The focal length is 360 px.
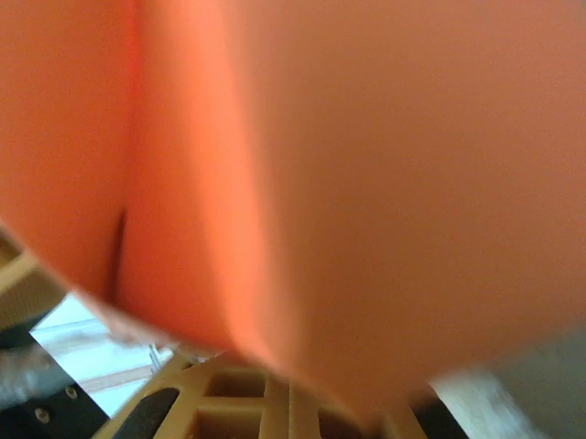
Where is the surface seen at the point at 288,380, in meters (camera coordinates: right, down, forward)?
(0.000, 0.030, 0.066)

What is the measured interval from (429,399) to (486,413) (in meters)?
0.037

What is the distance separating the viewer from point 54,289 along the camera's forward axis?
0.121 metres

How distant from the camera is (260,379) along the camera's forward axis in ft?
0.232

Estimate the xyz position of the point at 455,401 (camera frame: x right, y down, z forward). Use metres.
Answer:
(0.043, 0.048, 0.093)

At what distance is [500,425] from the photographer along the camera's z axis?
0.270 feet

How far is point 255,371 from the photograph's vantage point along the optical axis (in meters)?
0.072

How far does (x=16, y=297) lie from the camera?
4.05 inches

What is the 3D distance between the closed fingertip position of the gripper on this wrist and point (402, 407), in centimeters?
4.0

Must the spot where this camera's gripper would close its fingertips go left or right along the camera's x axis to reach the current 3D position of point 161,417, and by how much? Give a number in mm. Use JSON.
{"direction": "left", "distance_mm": 21}

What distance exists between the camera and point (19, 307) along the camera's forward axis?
112 mm

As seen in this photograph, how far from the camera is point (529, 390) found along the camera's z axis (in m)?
0.076

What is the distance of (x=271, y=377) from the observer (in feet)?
0.224

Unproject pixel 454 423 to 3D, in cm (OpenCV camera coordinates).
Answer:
(2.5, 3.2, 5.5)

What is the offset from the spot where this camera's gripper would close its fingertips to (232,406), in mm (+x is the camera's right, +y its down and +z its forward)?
(-10, -2, -34)

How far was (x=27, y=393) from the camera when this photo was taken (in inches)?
4.96

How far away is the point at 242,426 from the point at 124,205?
0.174ft

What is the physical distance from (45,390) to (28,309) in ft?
0.117

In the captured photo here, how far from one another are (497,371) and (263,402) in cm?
5.6
